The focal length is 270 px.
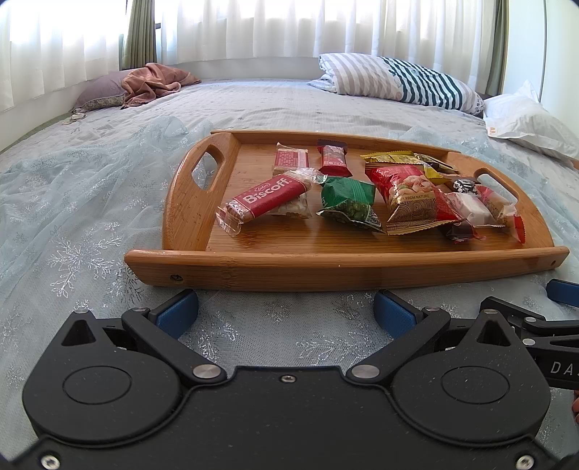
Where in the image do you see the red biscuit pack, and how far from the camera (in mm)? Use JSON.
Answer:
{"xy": [269, 201], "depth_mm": 194}

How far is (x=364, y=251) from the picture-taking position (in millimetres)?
181

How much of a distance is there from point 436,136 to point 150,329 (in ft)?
1.76

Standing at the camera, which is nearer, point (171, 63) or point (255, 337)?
point (255, 337)

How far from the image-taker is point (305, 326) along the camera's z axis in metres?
0.14

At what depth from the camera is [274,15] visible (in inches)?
47.95

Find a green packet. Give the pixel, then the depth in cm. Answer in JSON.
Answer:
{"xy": [349, 201], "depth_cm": 18.9}

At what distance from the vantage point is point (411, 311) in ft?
0.33

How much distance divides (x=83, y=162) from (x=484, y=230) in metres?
0.49

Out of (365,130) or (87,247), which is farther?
(365,130)

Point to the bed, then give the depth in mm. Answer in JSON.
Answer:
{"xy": [90, 231], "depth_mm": 190}

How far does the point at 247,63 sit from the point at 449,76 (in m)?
1.19

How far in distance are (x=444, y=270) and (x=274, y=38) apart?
163.3 cm

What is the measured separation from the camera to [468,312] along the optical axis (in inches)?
5.49

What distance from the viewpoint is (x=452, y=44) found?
47.67 inches

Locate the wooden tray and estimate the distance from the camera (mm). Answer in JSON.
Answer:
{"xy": [325, 265], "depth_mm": 144}

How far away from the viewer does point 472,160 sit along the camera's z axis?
31.2 centimetres

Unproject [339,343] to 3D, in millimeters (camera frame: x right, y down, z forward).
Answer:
(26, 59, 127)

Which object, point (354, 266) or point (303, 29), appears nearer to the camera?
point (354, 266)

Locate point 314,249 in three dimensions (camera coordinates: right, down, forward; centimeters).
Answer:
(1.7, 1.4, 18.2)

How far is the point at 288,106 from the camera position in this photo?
662 mm
